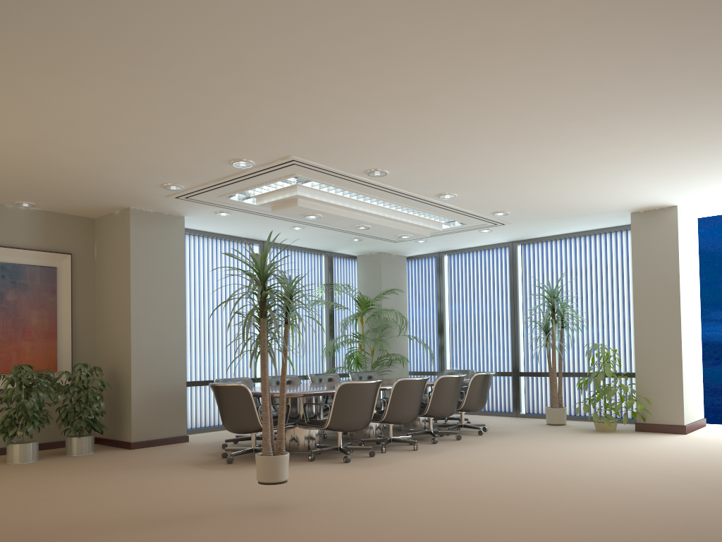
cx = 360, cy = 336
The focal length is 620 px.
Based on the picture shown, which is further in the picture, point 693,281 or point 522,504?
point 693,281

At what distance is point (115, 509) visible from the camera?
469 centimetres

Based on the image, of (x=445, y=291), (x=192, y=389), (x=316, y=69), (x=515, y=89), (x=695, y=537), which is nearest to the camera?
(x=695, y=537)

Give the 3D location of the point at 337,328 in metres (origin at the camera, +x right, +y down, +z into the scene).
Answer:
(-0.45, -0.16, 11.77)

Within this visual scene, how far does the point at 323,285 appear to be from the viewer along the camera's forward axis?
11.5 metres

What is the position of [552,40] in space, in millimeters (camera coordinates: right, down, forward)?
(1178, -1823, 3825)

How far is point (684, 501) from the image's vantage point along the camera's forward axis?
15.1ft

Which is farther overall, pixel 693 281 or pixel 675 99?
pixel 693 281

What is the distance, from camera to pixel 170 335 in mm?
8219

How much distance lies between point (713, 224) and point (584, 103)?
31426 mm

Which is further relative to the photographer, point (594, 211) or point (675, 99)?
point (594, 211)

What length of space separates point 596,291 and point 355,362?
4.27 meters

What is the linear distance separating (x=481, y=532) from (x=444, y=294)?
321 inches

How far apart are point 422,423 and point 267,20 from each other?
642 centimetres

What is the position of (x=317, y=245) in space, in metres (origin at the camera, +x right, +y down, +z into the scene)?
(-0.75, -1.60, 10.81)

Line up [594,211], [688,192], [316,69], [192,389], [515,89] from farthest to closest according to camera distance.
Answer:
[192,389] > [594,211] > [688,192] > [515,89] > [316,69]

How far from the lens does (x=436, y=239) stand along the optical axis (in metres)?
10.5

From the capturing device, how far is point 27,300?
25.3 ft

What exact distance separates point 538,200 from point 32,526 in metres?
6.53

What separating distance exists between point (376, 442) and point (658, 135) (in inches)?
172

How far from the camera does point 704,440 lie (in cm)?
769

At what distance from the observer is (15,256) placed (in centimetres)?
764

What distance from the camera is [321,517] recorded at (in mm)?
4340
